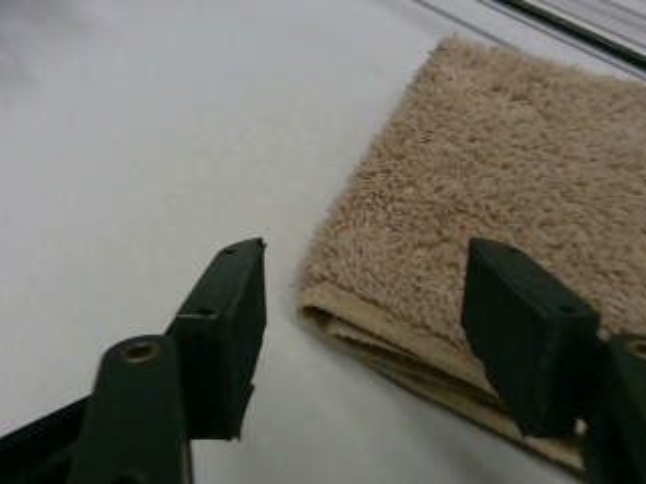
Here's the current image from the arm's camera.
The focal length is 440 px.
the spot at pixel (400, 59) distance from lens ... 202 mm
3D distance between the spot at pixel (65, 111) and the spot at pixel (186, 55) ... 63 mm
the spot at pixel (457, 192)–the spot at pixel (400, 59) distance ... 94 mm
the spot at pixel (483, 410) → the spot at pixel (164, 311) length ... 104 mm
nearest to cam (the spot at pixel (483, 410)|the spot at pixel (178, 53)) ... the spot at pixel (483, 410)
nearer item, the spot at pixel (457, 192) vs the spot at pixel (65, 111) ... the spot at pixel (457, 192)
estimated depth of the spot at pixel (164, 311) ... 148 mm
